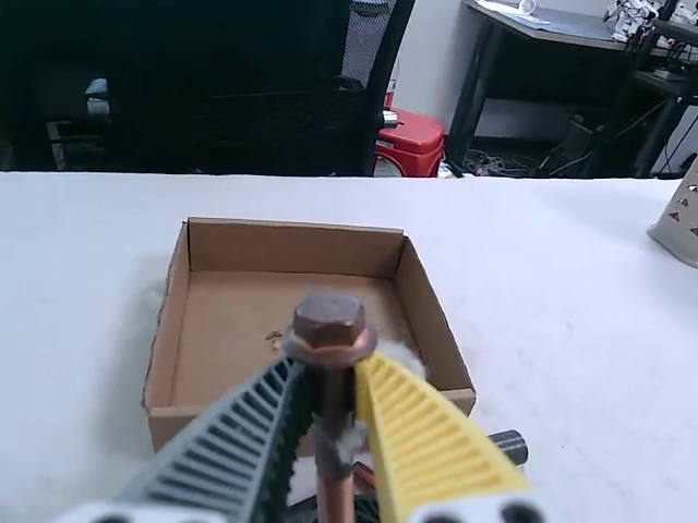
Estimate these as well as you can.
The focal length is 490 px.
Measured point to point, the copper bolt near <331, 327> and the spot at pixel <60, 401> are 21 cm apart.
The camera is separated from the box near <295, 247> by 34 cm.
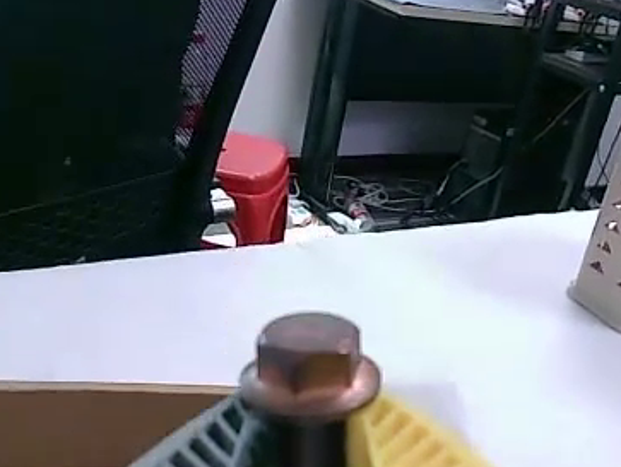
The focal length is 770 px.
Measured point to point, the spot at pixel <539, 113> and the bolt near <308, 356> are 185 cm apart.
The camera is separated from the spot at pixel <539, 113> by 185 cm.
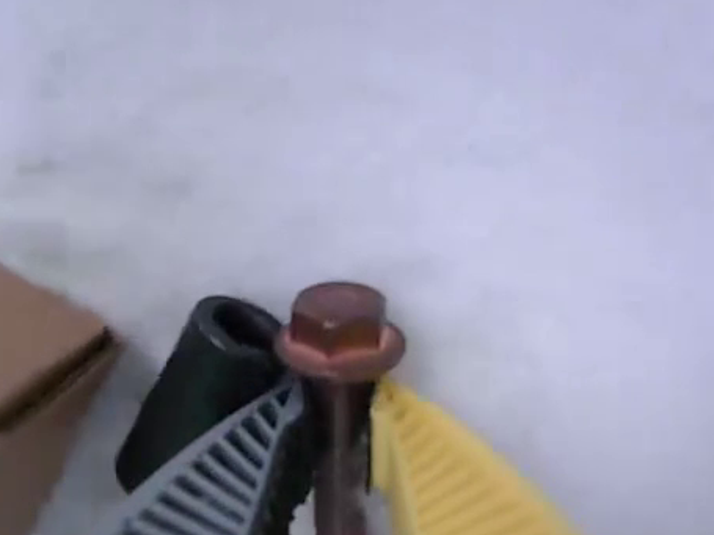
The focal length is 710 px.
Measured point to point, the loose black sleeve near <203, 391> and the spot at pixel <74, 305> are 3 cm apart.
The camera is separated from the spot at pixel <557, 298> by 13 cm.
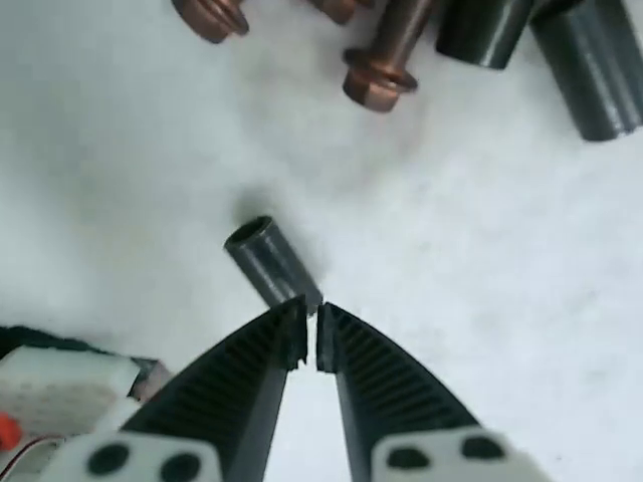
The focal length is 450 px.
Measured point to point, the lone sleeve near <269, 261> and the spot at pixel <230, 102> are 5 cm apart.
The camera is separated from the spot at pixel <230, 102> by 14 cm.
